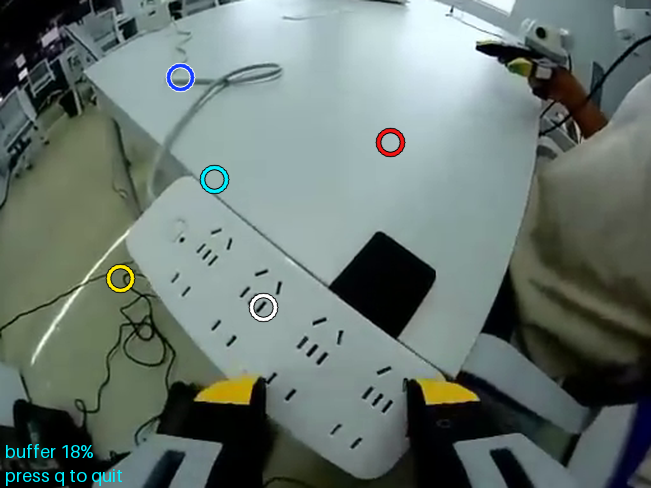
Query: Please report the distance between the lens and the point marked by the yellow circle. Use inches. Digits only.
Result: 35.9
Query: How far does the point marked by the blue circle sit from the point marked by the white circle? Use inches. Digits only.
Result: 15.0
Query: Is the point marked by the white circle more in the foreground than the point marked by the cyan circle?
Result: Yes
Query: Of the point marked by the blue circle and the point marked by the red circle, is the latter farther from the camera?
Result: No
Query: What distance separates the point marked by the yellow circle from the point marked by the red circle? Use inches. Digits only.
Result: 47.2
